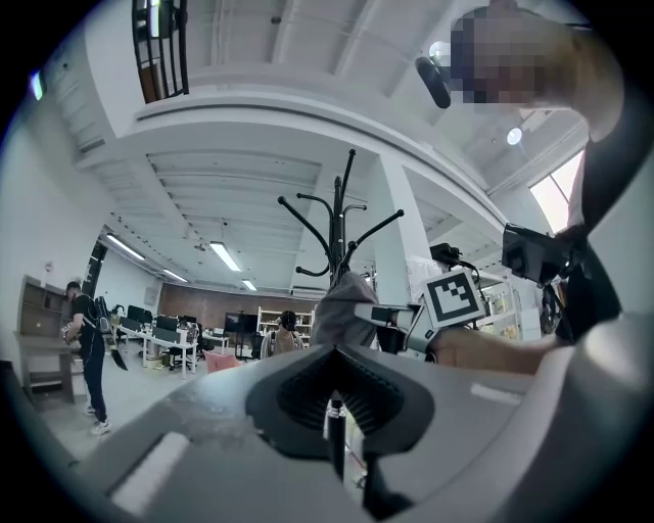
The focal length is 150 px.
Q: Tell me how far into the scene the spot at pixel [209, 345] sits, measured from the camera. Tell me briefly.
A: Approximately 3.61 m.
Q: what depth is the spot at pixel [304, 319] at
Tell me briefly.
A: The camera is 4.46 m from the spot at pixel [304, 319].
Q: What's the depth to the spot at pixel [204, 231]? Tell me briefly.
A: Estimated at 2.14 m.
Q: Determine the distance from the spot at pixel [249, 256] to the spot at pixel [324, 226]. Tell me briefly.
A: Close to 1.81 m.
